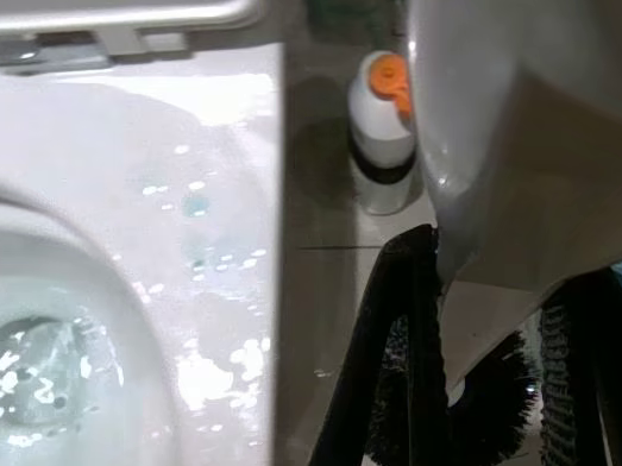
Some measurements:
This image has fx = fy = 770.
What's the range from the camera to the surface at (217,43)? No need to be exact. Reply in plain English.
Answer: The camera is 16 inches from the surface at (217,43).
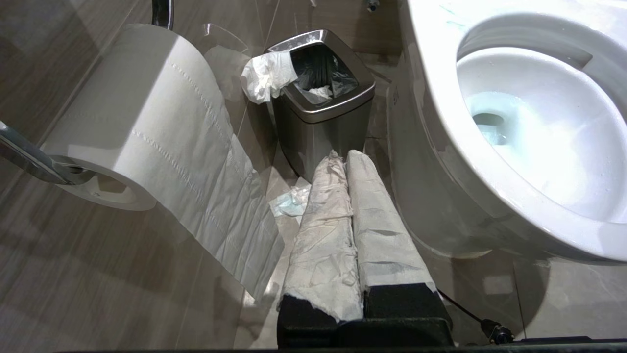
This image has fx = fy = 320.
What's the range from the camera to the surface at (600,254)? No need to be exact. Reply in plain English.
Answer: The camera is 13 inches from the surface at (600,254).
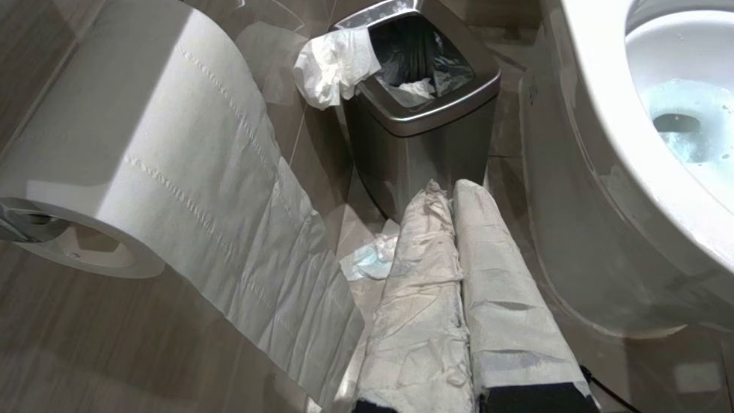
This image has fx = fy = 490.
What's the range from the camera to the surface at (710,223)? No need to be exact. Reply in plain English.
Answer: The camera is 14 inches from the surface at (710,223).
